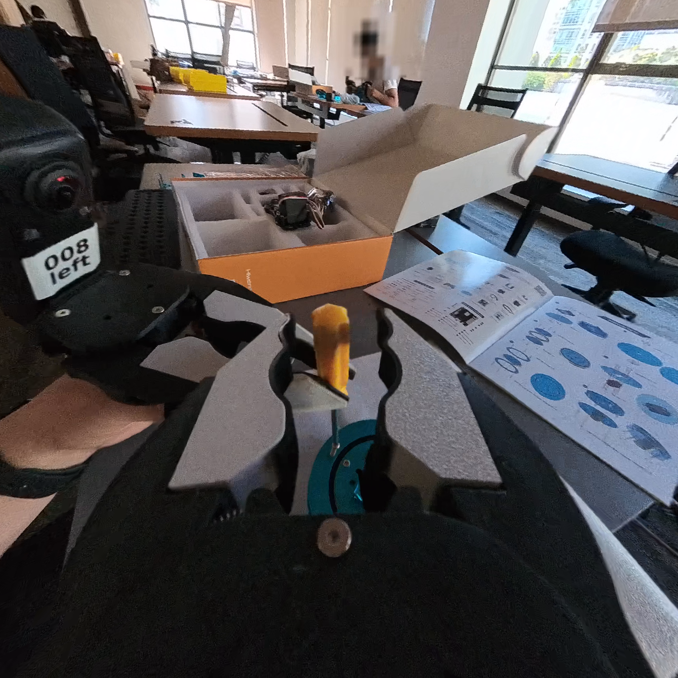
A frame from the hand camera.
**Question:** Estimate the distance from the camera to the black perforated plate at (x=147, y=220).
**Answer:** ~53.3 centimetres

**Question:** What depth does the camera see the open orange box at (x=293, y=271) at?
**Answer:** ~39.8 centimetres

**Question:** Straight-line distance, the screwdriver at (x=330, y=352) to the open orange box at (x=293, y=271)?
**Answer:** ~28.6 centimetres

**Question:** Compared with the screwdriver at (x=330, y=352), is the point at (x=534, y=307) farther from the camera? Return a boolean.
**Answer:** true

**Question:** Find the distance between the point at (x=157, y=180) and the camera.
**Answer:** ~75.1 centimetres

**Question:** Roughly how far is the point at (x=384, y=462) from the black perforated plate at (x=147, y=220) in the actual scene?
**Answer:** ~64.3 centimetres

